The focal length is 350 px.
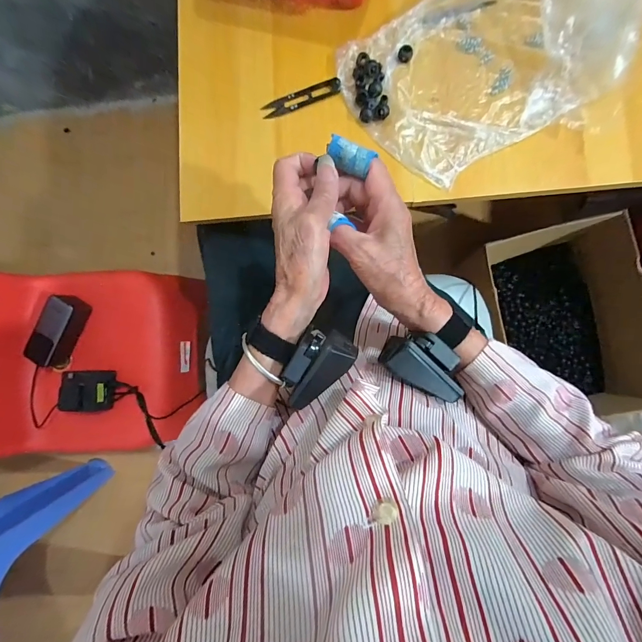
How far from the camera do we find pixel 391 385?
295 millimetres

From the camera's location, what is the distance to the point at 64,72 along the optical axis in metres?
1.003

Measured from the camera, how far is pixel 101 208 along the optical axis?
1023 millimetres

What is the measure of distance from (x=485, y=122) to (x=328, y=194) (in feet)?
0.914

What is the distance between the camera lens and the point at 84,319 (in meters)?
0.681

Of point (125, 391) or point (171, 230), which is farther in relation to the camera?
point (171, 230)

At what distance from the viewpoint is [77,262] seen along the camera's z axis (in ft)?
3.357

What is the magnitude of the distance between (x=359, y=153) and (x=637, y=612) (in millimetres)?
306

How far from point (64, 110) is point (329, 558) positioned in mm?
1429

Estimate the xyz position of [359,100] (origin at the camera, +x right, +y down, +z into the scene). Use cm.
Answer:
(4.7, -26.9, 42.3)

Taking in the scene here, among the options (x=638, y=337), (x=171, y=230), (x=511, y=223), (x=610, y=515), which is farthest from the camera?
(x=171, y=230)

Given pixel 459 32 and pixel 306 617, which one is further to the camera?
pixel 459 32

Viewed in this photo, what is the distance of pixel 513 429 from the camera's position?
0.283 metres

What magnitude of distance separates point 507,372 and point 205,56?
0.528 meters

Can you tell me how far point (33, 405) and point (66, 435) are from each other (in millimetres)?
81

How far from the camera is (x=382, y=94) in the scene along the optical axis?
42.4cm

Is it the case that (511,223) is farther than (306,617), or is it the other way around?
(511,223)

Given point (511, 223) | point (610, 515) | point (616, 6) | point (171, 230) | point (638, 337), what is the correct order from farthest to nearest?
1. point (171, 230)
2. point (511, 223)
3. point (638, 337)
4. point (616, 6)
5. point (610, 515)

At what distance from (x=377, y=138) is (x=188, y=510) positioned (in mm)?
440

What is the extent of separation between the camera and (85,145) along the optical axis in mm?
1035

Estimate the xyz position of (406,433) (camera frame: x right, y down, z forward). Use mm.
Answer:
(58, 77, 237)

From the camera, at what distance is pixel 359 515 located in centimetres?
19.0

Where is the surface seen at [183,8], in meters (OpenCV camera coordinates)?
(-0.184, -0.419, 0.464)
